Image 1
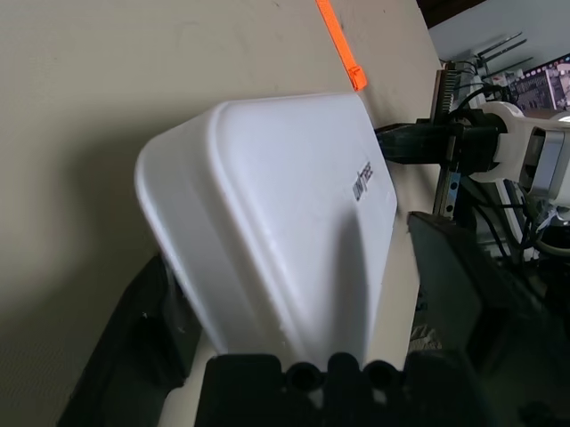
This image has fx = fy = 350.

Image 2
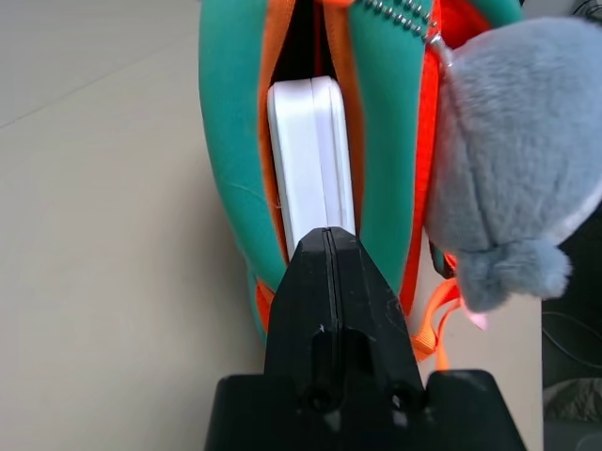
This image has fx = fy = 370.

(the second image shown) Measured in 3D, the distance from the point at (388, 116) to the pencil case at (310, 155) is 1.2 in.
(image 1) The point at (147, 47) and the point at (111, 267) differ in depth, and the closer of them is the point at (111, 267).
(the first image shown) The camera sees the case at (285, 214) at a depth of 3.7 in.
